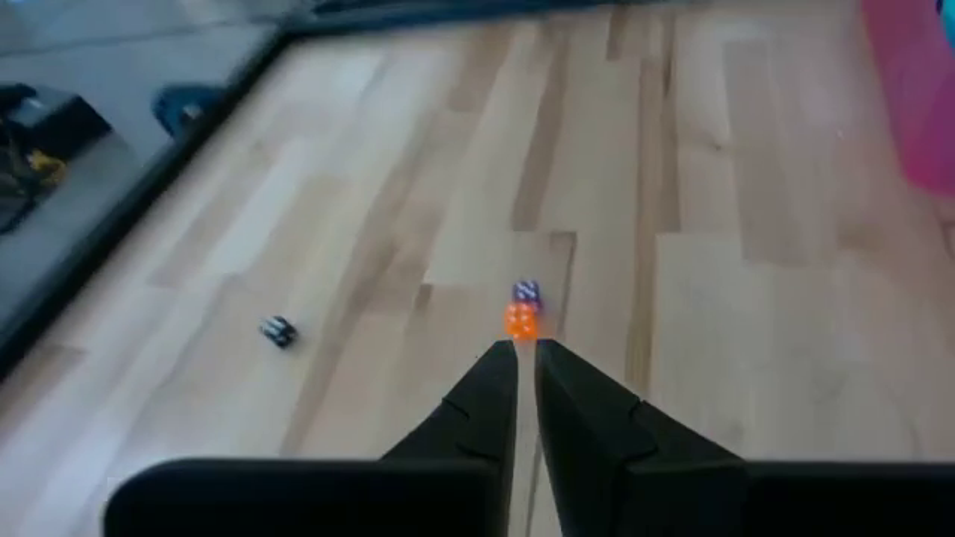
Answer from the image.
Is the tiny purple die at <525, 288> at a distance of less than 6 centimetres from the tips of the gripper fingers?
No.
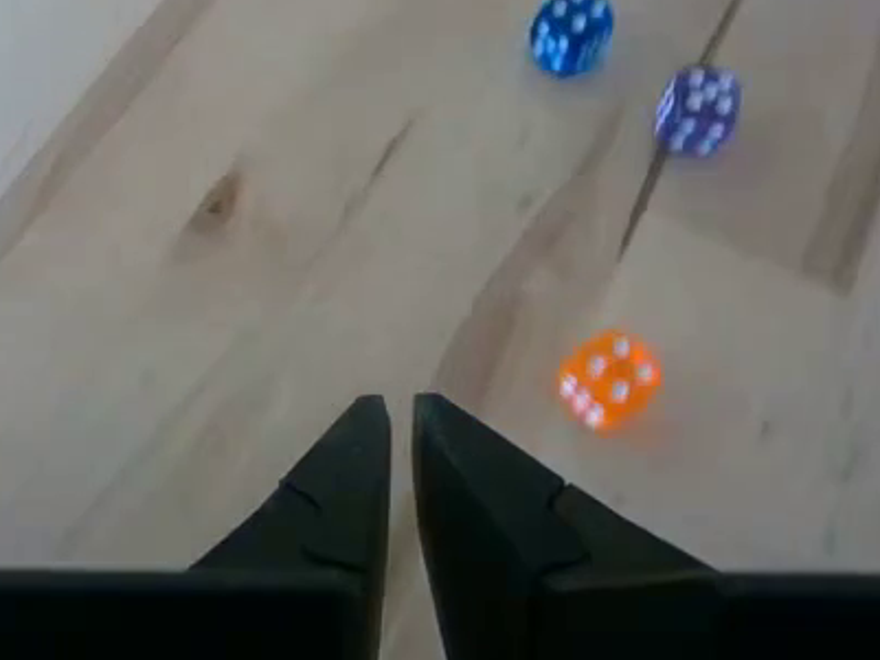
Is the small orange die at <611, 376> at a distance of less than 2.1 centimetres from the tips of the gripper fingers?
No.
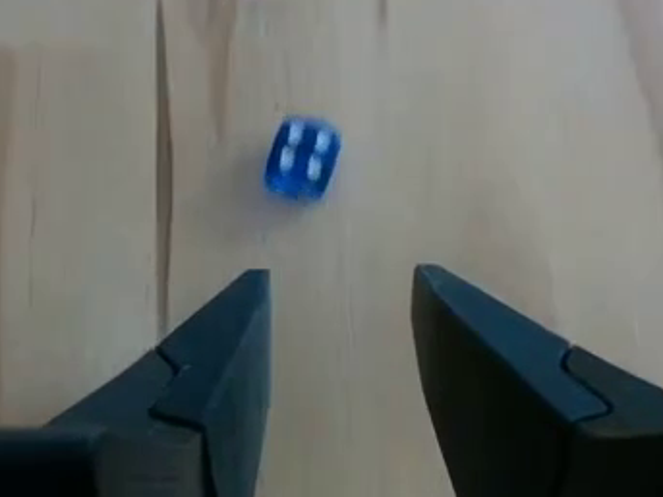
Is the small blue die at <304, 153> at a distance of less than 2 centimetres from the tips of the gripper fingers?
No.
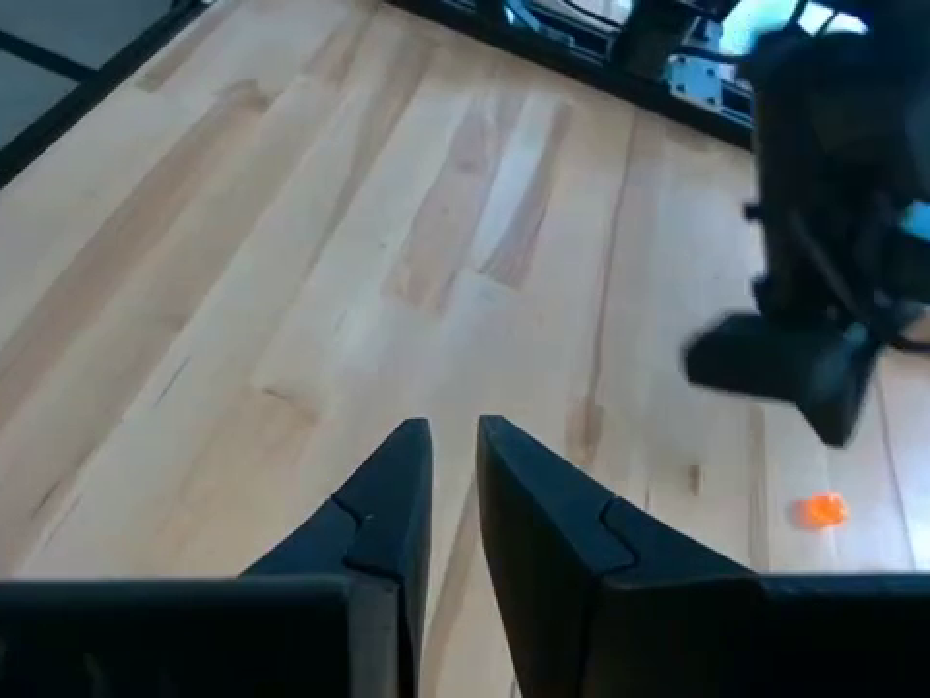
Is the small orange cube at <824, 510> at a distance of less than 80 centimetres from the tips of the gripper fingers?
Yes.
